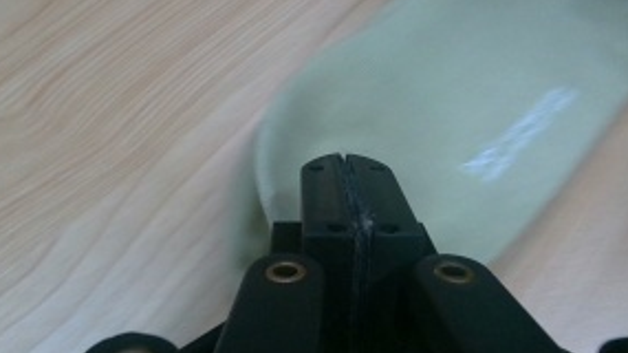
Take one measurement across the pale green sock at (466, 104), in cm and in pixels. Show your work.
Actual span ≈ 8.4 cm
Opposite edges: (383, 12), (550, 197)
Apparent span = √((550 − 383)² + (197 − 12)²) = 249 px
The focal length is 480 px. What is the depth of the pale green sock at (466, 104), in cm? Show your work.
Depth = focal length × actual span / apparent span = 480 × 8.4 / 249 = 16.2 cm
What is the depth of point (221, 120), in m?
0.16
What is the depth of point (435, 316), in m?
0.07
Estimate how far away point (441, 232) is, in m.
0.12
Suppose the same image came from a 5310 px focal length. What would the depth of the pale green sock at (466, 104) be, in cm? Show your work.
Depth = focal length × actual span / apparent span = 5310 × 8.4 / 249 = 179.1 cm
